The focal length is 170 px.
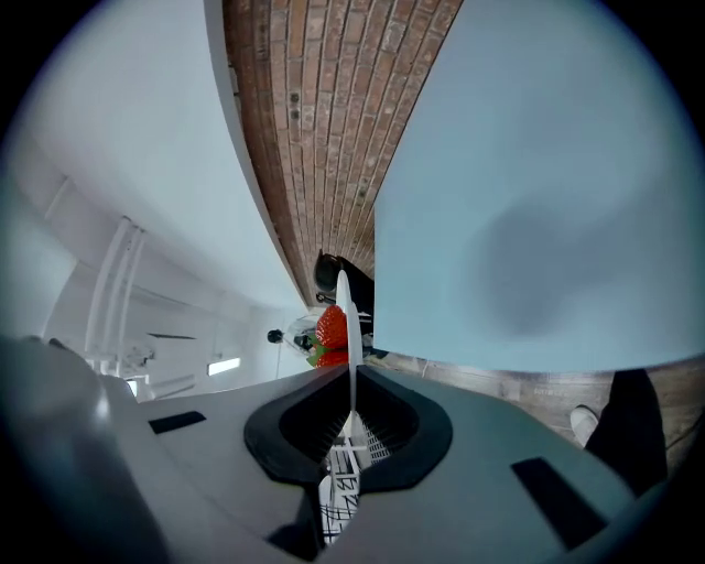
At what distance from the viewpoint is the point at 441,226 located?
1.051 feet

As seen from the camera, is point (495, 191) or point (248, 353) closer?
point (495, 191)

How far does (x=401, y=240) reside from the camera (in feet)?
1.718

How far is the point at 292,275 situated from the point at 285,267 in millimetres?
389

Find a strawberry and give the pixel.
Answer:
[329, 327]

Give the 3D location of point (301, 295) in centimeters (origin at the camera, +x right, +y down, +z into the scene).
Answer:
(-96.2, 28.9, 305.8)

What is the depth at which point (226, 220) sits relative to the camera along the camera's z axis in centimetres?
93.1

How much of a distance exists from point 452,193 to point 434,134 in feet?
0.705

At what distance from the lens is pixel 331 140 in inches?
23.39

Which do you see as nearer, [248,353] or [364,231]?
[364,231]

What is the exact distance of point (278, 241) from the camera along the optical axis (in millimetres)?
1322

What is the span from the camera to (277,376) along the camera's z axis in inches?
150.74

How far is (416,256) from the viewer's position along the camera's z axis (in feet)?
1.374

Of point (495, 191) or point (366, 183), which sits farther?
point (366, 183)

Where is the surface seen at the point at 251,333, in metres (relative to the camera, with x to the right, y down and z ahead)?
(-2.734, 1.438, 4.018)

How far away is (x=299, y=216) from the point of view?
1104 mm

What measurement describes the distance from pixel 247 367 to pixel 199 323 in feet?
6.733

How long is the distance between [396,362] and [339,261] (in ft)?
5.290
